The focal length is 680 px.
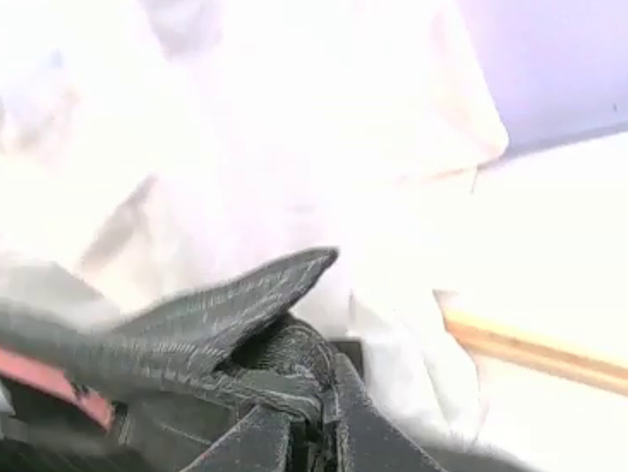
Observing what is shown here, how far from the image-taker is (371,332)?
26.70 inches

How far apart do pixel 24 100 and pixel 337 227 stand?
0.293 m

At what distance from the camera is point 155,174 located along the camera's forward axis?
0.478m

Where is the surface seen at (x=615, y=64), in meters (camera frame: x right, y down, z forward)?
(0.329, -0.186, 0.747)

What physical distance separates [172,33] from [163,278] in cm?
18.4

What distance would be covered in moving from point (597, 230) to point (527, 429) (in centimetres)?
23.3

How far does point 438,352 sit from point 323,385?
0.508m

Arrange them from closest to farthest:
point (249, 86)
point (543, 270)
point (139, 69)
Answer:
1. point (139, 69)
2. point (249, 86)
3. point (543, 270)

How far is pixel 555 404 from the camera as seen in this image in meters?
0.569

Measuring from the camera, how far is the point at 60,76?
0.442m

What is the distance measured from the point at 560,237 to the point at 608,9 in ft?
0.781

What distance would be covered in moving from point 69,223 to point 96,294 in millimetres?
55

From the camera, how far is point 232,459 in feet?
0.285

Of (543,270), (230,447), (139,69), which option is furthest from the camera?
(543,270)

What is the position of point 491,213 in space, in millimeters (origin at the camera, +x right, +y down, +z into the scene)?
(199, -24, 757)

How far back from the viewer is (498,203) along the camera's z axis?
30.03 inches

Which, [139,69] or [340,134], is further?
[340,134]

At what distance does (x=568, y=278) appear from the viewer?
0.656 m

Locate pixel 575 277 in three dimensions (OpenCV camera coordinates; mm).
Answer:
(255, 41, 653)

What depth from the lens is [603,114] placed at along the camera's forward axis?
31.16 inches

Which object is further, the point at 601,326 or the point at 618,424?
the point at 601,326

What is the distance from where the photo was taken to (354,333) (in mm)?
699

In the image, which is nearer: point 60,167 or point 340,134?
point 60,167
